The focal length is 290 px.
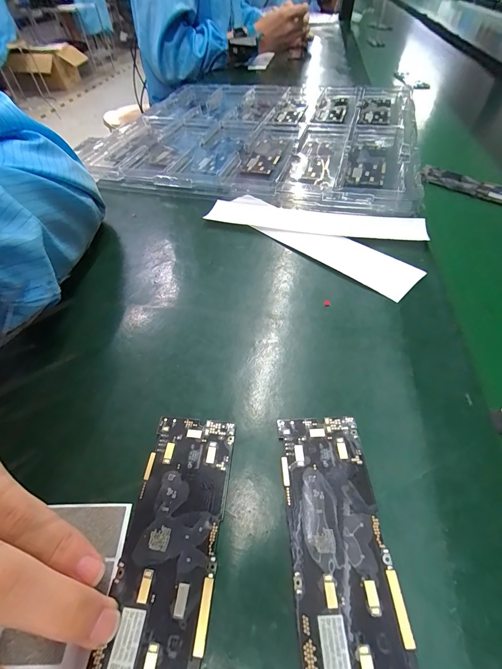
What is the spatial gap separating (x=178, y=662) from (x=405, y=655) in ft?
0.290

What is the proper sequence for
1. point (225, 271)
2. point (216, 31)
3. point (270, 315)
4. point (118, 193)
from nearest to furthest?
point (270, 315) → point (225, 271) → point (118, 193) → point (216, 31)

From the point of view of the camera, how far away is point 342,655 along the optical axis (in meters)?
0.113

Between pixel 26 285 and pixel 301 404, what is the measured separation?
0.187 m

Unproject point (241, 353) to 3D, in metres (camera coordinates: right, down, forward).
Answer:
(-0.007, 0.013, 0.205)

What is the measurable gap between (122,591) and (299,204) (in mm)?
338

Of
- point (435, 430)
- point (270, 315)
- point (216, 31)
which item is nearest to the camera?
point (435, 430)

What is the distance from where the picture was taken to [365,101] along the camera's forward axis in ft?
1.610

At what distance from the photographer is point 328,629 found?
0.118 meters

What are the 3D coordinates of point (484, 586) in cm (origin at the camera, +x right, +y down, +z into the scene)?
(9.9, 10.7, 12.4)

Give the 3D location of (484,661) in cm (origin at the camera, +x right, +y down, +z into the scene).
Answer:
(8.9, 12.5, 11.1)

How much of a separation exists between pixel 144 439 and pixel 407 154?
437 millimetres

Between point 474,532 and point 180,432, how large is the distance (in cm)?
15.4

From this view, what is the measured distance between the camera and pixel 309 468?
0.156 metres

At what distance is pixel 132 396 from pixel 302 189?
0.284 m

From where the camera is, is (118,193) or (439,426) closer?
(439,426)

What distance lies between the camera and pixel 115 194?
0.366 m

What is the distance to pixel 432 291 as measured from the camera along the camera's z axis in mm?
232

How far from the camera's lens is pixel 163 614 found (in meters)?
0.122

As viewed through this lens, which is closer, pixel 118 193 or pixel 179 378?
pixel 179 378

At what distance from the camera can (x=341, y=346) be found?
8.13 inches

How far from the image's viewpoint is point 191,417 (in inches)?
6.94

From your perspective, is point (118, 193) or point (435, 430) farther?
point (118, 193)
